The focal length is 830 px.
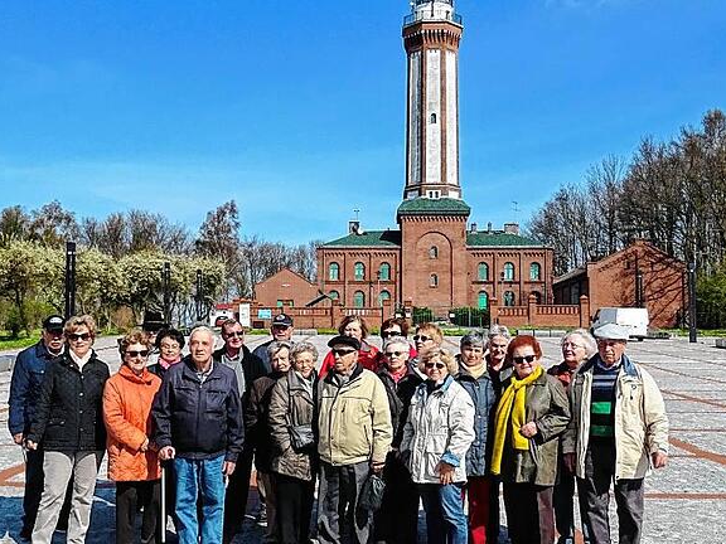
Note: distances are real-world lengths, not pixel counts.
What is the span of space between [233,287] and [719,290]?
45.4 metres

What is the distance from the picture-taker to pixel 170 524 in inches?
268

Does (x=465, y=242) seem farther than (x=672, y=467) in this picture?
Yes

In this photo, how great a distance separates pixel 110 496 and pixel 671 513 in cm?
490

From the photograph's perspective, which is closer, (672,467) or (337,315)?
(672,467)

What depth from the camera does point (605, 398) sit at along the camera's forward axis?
214 inches

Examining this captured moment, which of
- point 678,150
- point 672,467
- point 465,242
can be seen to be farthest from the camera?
point 465,242

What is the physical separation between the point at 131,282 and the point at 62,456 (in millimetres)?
46781

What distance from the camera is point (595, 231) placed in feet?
244

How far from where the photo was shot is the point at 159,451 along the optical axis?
18.4 ft

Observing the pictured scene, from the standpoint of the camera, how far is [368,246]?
231ft

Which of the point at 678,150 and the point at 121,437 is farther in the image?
the point at 678,150

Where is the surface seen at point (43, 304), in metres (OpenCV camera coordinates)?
(-14.79, 1.49, 39.26)

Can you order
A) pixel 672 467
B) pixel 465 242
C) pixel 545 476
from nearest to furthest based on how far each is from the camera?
pixel 545 476
pixel 672 467
pixel 465 242

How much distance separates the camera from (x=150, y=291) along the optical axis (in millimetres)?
52263

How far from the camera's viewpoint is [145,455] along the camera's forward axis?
18.8 ft

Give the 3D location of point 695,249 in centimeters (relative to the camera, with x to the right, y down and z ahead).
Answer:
(2357, -157, 5818)

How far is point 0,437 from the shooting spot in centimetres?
1089

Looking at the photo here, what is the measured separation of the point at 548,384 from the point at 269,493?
221cm

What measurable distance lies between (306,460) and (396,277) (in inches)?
2523

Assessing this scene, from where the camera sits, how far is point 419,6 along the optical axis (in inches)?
2591

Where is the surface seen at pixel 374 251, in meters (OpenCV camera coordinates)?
(1.02, -1.75, 70.27)

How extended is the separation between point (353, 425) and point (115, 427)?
5.25 ft
